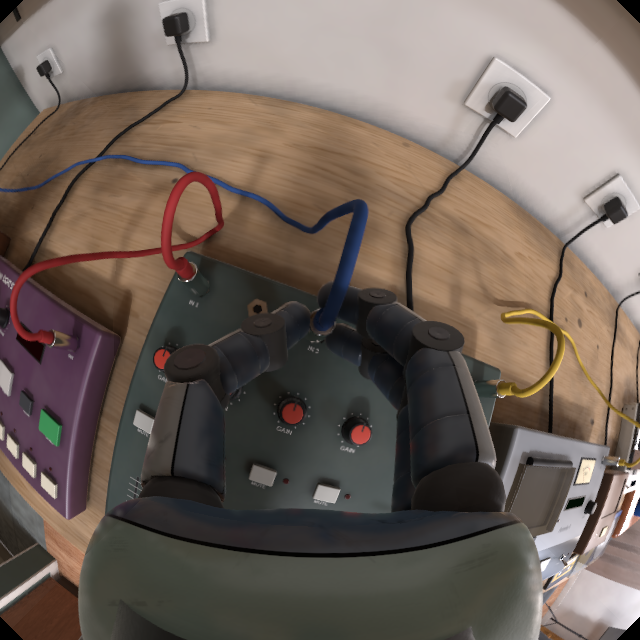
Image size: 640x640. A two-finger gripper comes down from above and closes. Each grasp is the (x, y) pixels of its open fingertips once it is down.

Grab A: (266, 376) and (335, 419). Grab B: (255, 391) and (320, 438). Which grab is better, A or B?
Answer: B

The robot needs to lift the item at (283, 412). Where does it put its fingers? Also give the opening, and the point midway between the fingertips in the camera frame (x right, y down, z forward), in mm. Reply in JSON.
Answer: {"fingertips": [[259, 411], [324, 409]], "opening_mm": 42, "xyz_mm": [-18, 57, 158]}

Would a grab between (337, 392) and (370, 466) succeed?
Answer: Yes

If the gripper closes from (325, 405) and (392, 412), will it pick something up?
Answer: No

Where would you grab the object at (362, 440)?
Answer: [[334, 453], [374, 408]]

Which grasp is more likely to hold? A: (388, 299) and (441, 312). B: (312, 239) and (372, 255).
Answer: B

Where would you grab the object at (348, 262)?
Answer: [[308, 240], [374, 247]]

